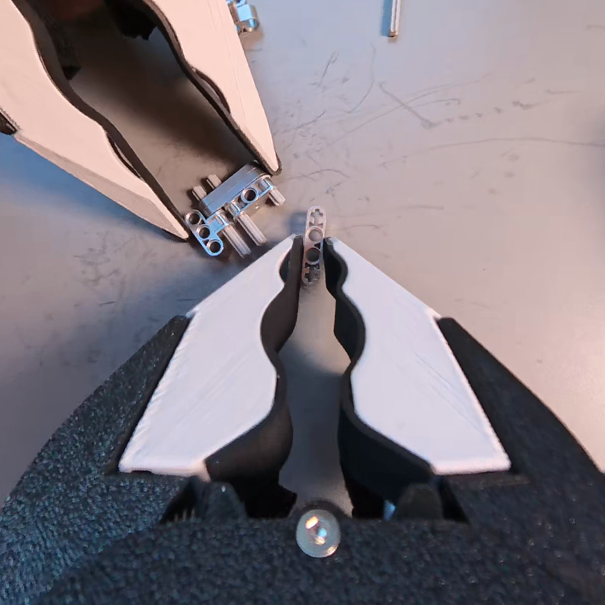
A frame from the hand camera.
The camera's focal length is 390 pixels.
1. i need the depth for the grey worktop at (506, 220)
The depth is 14.6 centimeters.
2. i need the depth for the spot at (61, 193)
The depth is 18.3 centimeters.
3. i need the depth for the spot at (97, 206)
The depth is 17.9 centimeters.
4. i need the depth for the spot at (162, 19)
The depth is 12.2 centimeters.
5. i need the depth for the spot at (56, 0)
The depth is 16.0 centimeters.
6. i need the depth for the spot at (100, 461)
The depth is 6.7 centimeters.
